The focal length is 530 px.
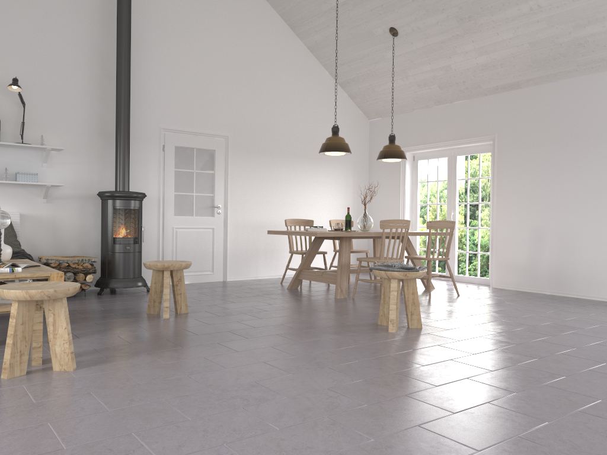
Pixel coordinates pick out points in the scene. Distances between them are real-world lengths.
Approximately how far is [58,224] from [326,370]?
4.41 m

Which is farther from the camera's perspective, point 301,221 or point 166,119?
point 301,221

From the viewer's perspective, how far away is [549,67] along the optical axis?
20.8ft

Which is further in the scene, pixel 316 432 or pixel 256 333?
pixel 256 333

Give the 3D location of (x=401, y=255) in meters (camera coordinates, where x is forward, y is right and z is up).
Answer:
(5.83, 1.09, -0.31)

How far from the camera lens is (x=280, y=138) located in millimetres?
8012

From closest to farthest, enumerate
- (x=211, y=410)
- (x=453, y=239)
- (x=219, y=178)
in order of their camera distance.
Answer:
(x=211, y=410) → (x=219, y=178) → (x=453, y=239)

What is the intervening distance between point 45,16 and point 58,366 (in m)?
4.72

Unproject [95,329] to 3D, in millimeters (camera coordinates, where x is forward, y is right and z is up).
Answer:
(4082, -1614, -794)

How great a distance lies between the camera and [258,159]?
7790 mm

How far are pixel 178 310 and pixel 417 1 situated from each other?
4683 millimetres

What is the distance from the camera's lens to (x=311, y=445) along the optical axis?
201cm

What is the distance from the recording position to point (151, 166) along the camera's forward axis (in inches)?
268

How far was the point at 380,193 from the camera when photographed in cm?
890

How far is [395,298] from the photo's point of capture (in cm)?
416

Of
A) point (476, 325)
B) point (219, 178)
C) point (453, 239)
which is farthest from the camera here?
point (453, 239)

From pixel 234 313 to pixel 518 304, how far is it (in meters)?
3.08

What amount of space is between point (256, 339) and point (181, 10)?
16.6 feet

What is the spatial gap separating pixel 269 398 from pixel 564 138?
544cm

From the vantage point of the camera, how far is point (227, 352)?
135 inches

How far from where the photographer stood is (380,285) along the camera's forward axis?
620 centimetres

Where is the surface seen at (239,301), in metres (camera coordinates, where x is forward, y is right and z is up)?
(5.59, -0.68, -0.79)

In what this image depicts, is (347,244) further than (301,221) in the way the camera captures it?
No
